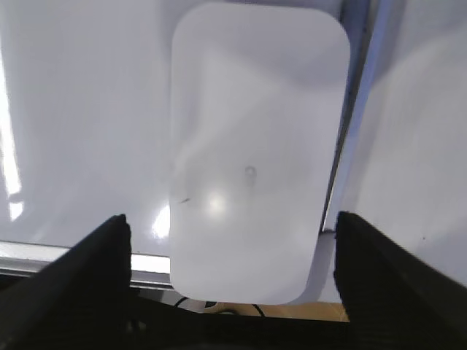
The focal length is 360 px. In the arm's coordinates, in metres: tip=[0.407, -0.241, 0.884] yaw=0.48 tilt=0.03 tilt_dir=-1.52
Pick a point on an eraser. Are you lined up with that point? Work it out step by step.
Eraser: pixel (255, 145)
Going straight down, the gripper lands at: (231, 200)
Error right in the image ≈ 0.009 m
Error up in the image ≈ 0.024 m
Image right, in the arm's axes = (cos(yaw), sin(yaw)) = (cos(0.48), sin(0.48)) = (0.887, 0.462)
Image up, in the arm's axes = (-sin(yaw), cos(yaw)) = (-0.462, 0.887)
Move = error right * image right + error up * image up = 0.009 * (0.887, 0.462) + 0.024 * (-0.462, 0.887) = (-0.003, 0.025) m
Goal = tip + move = (0.407, -0.241) + (-0.003, 0.025) = (0.404, -0.216) m
Distance to move = sqrt((-0.003)^2 + 0.025^2) = 0.025 m
Lined up (within 0.02 m)? 0.025 >= 0.02, so no
